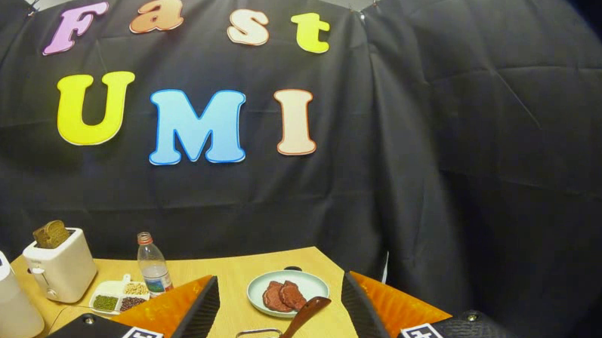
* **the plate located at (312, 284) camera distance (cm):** 56.1
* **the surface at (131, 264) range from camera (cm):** 57.3
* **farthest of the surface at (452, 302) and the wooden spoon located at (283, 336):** surface at (452, 302)
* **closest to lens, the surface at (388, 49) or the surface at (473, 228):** surface at (473, 228)
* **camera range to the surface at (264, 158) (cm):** 88.9
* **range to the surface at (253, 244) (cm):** 87.9
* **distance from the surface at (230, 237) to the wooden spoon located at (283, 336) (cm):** 63.1
